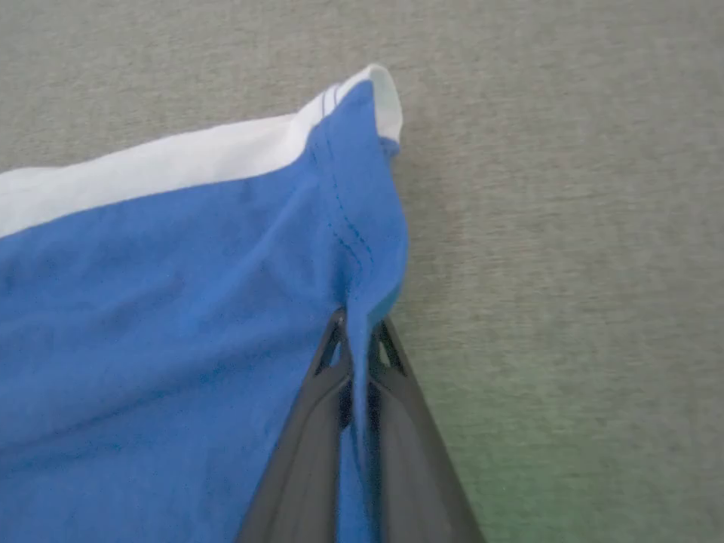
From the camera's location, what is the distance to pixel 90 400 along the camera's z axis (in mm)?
104

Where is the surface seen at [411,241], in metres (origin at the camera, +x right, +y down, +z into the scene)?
(0.015, -0.009, 0.113)

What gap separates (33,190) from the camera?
0.13 metres

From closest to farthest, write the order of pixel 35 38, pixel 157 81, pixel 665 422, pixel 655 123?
pixel 665 422 < pixel 655 123 < pixel 157 81 < pixel 35 38

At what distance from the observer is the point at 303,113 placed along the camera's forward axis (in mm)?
119

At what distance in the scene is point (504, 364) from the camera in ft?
0.34

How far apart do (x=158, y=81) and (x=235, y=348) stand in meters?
0.12

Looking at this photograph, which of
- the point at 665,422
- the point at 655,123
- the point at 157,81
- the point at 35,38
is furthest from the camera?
the point at 35,38

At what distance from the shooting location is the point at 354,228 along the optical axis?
0.10 m

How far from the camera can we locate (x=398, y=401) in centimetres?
6.9

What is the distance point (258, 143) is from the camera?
0.12m

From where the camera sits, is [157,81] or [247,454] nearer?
[247,454]

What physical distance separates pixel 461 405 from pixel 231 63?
0.479 feet

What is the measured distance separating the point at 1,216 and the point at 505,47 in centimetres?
18.7

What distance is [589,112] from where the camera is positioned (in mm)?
117

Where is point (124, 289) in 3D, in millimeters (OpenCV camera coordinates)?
(-75, 6, 115)

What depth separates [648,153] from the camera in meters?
0.11

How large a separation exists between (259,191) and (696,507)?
0.15 meters

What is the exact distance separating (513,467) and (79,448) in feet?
0.40

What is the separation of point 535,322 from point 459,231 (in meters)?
0.03

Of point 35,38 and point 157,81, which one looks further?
point 35,38

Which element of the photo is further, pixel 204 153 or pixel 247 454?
pixel 204 153

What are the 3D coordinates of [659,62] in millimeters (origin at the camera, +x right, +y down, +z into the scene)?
(100, -70, 120)
